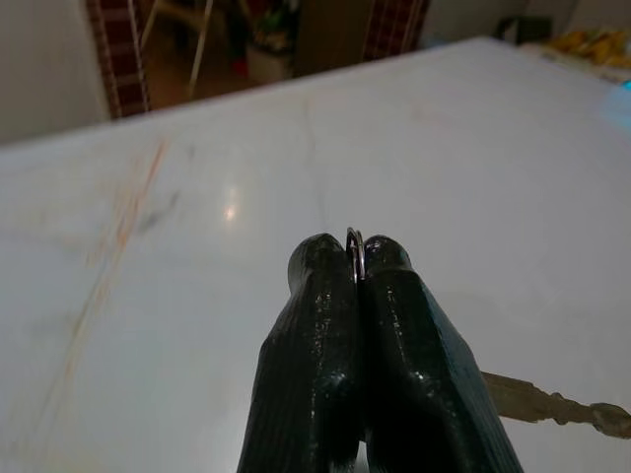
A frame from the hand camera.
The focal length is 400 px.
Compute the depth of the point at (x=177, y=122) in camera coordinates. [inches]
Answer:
Approximately 12.0 inches.
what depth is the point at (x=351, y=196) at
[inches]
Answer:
Approximately 10.3 inches.
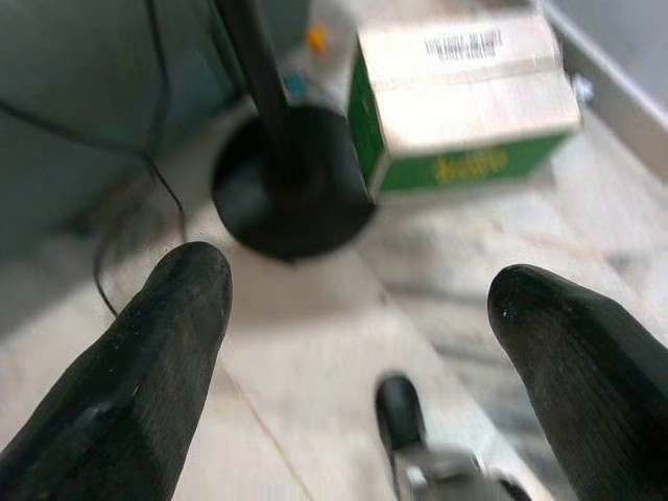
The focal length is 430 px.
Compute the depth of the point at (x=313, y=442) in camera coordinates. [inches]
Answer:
Approximately 25.8 inches.
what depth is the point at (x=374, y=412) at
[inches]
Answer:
Approximately 26.1 inches.
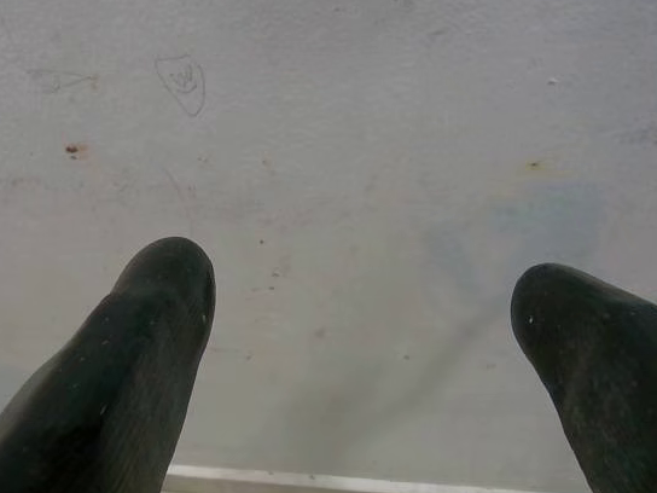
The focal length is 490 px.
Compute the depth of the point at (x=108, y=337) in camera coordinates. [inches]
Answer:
Approximately 2.6 inches.
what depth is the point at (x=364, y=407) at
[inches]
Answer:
Approximately 23.9 inches.
